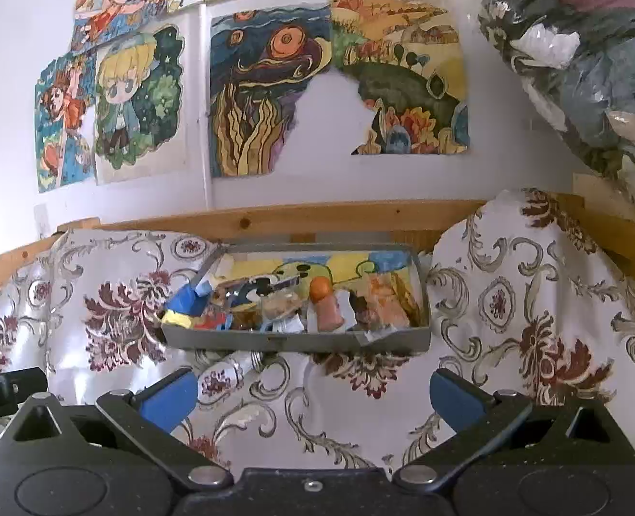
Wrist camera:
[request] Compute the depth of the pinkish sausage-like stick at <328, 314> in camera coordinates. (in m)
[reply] 0.447 m
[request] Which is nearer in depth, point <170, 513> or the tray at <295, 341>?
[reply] Point <170, 513>
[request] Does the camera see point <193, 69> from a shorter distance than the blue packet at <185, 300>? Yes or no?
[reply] No
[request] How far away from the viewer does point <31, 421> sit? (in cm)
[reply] 5.8 cm
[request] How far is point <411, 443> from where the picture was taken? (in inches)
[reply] 12.6 in
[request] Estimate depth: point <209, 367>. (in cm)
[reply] 44.8 cm
